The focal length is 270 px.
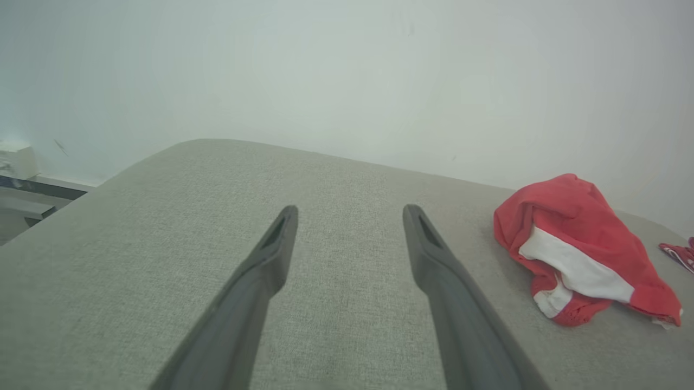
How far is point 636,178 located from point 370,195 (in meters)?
0.839

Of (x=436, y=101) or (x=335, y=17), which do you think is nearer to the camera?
(x=335, y=17)

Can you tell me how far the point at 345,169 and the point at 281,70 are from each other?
1.069ft

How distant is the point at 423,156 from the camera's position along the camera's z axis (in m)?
0.680

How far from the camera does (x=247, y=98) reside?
622 mm

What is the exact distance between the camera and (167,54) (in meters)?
0.577

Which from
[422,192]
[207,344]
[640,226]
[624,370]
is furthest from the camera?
[640,226]

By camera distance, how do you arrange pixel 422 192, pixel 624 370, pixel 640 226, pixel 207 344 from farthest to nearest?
pixel 640 226, pixel 422 192, pixel 624 370, pixel 207 344

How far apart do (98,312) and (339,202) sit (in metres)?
0.254

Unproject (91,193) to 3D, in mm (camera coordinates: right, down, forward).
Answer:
(-316, -14, 305)

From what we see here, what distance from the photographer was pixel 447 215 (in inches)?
14.25

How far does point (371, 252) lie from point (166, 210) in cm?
23.3

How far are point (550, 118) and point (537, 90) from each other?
85mm

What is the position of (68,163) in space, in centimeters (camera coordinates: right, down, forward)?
(-82.0, -12.0, 71.4)

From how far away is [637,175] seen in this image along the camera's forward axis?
68.6cm

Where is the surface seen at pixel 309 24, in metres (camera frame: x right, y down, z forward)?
(-0.084, -0.387, 0.546)

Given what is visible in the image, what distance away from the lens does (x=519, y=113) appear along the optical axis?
619 mm

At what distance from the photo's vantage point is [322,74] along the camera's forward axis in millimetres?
593

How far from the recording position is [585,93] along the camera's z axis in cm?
59.1

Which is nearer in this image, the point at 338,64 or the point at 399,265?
the point at 399,265

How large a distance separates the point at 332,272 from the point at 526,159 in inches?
26.31

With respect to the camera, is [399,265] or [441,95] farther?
[441,95]

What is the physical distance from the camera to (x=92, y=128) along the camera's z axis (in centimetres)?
66.1
